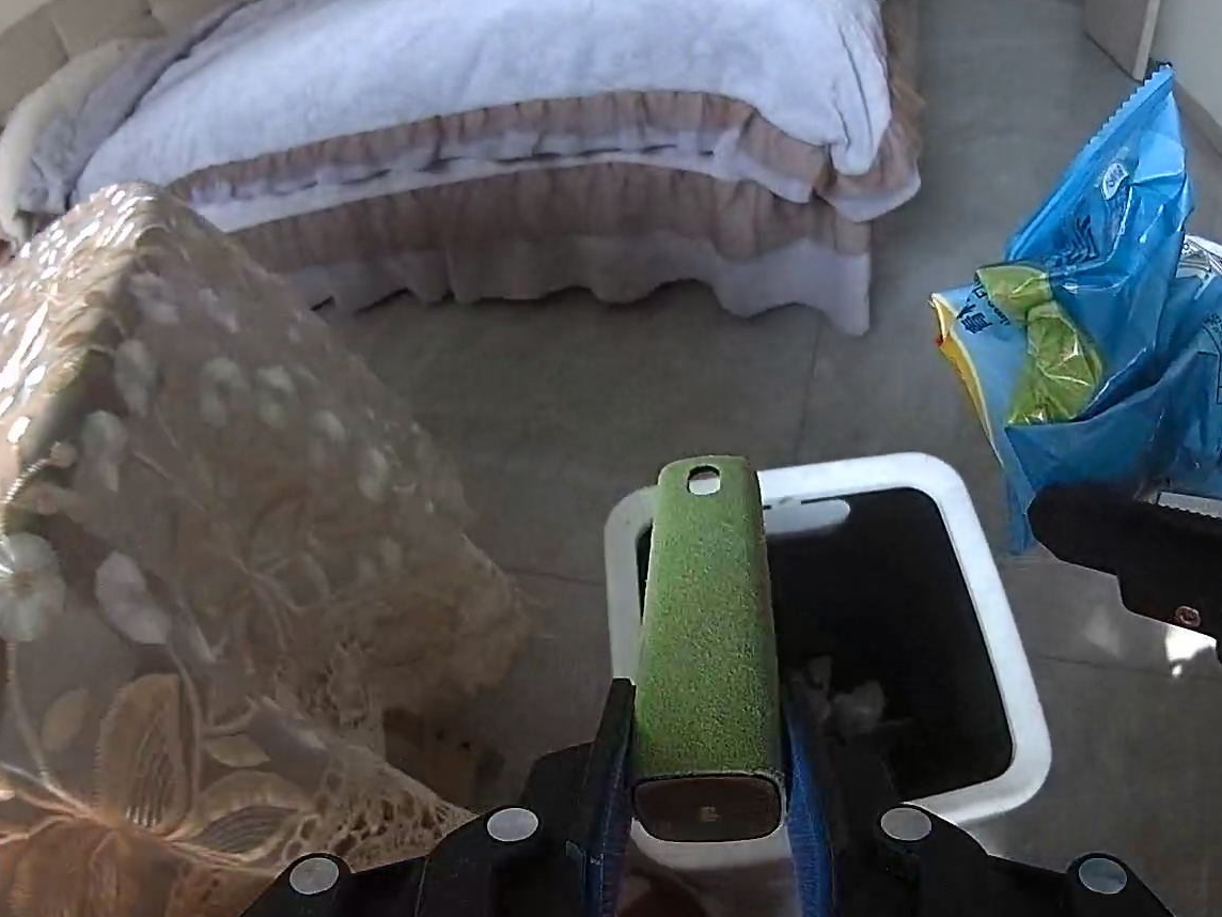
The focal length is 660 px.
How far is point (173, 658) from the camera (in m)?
0.115
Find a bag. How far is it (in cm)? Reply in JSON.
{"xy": [1127, 311], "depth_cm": 9.5}
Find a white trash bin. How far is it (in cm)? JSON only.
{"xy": [1002, 640], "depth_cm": 30.3}
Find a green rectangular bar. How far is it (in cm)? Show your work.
Position in the image: (704, 621)
Opposite edges: (639, 652), (775, 646)
Apparent size = sqrt((775 - 639)**2 + (652 - 646)**2) = 136 px
True size ~ 2.3 cm
Distance = focal length * true size / apparent size = 660 * 2.3 / 136 = 11.2 cm
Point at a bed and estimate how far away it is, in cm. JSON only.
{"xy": [528, 76], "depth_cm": 56.5}
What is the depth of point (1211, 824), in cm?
46.9
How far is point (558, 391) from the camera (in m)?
0.816
